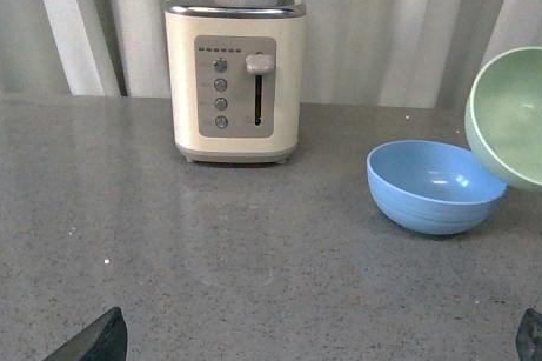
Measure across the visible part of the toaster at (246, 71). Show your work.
Physical span ≈ 14.3 cm
Edges: (171, 71), (301, 71)
Span in the image = 301 - 171 = 130 px
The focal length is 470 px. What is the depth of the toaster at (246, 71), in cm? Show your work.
Distance from the camera = focal length × physical span / span in the image = 470 × 14.3 / 130 = 51.7 cm
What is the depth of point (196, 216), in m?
0.482
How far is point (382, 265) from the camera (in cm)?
42.0
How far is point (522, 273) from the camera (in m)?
0.418
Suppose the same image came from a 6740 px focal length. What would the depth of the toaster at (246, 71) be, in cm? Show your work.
Distance from the camera = focal length × physical span / span in the image = 6740 × 14.3 / 130 = 741.4 cm
